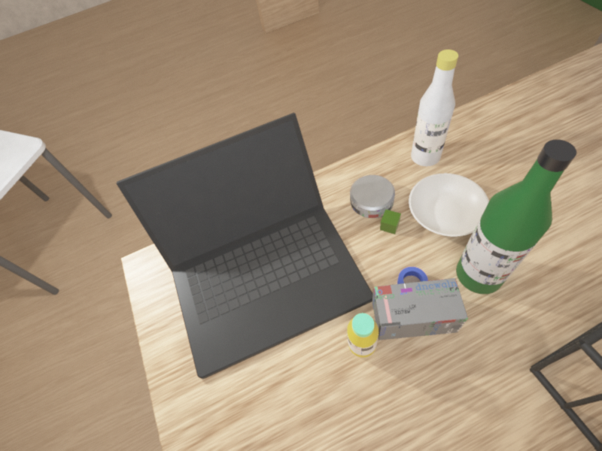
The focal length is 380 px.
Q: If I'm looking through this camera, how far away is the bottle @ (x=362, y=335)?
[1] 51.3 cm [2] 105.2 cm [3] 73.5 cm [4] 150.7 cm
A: 1
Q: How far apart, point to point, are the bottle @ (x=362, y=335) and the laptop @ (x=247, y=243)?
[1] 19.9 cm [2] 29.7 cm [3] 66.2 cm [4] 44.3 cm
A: 2
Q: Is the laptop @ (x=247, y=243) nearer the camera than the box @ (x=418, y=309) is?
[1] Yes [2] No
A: 2
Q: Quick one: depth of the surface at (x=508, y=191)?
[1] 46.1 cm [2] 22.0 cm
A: 1
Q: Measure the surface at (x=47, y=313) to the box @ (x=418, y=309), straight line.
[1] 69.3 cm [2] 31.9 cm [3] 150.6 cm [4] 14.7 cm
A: 3
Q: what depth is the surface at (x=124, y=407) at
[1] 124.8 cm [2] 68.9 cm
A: 1
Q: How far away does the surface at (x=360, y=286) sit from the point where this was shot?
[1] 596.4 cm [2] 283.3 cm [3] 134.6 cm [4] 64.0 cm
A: 4
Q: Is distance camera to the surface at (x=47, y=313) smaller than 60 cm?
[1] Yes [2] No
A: 2
